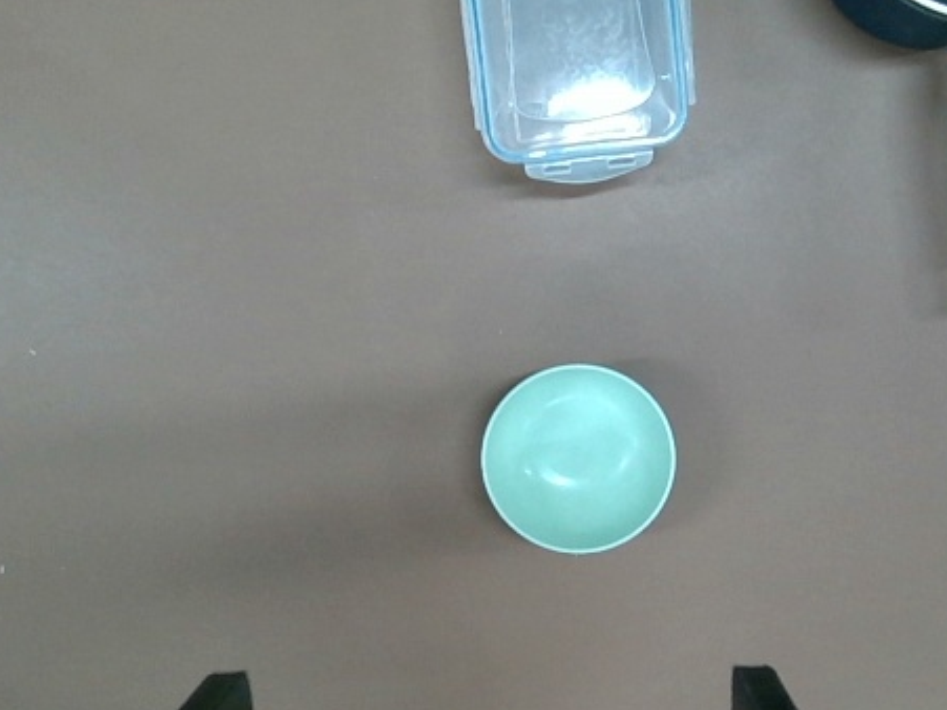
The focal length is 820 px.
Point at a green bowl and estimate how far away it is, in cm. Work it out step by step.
Pixel: (576, 448)
Edges: (481, 460), (675, 460)
Apparent size = 675 - 481 = 194 px
True size ≈ 13.9 cm
Depth = focal length · true size / apparent size = 820 · 13.9 / 194 = 58.8 cm
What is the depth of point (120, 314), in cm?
60.7
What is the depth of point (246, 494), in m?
0.62
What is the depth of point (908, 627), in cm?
62.2
